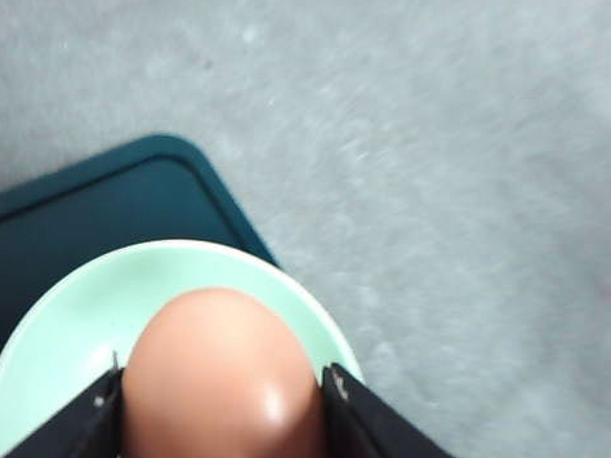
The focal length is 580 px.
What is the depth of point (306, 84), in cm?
37.1
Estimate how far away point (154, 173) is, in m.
0.315
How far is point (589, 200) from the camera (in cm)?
38.5
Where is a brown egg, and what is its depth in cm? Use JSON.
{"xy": [226, 453], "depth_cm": 10.4}
